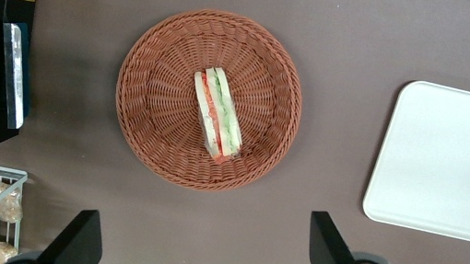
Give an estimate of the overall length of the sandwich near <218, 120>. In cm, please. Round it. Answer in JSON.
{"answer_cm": 14}

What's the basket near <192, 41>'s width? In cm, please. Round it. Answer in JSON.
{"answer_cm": 29}

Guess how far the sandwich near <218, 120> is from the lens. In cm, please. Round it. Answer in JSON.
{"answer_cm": 53}

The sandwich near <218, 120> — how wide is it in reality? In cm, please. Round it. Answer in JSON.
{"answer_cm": 5}

